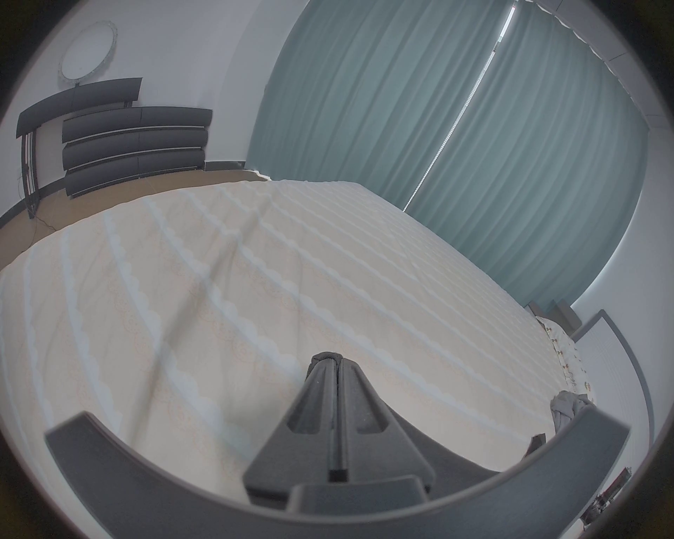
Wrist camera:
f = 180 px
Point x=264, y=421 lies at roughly 0.109 m from the camera.
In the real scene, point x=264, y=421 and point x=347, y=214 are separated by 0.503 m, point to point.
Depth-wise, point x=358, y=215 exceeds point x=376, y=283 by 0.240 m.
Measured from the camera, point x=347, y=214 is 0.518 m away.
